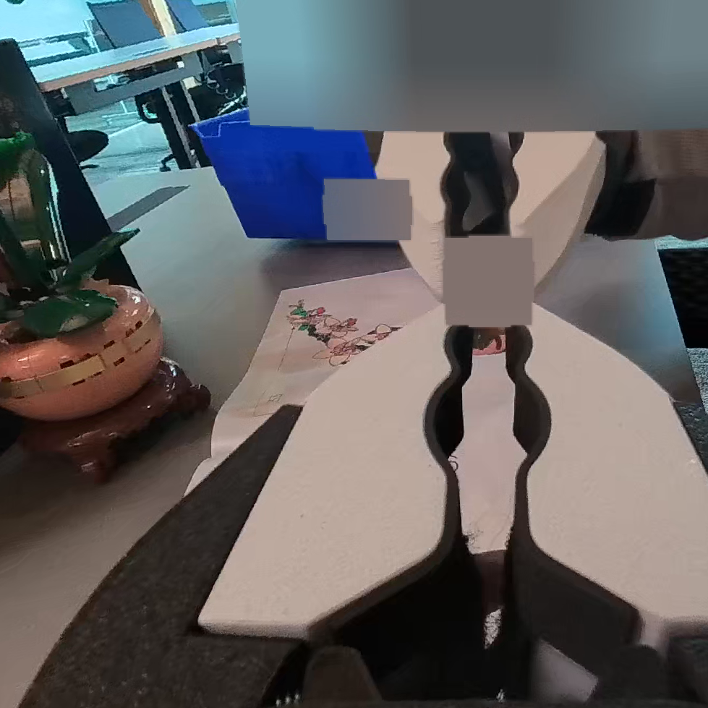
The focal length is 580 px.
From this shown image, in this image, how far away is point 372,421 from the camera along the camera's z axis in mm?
93

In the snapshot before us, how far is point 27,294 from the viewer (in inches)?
12.52

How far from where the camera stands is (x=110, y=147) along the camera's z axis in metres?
4.113

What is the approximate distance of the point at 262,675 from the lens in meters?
0.063

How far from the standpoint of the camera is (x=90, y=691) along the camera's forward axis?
0.066 meters
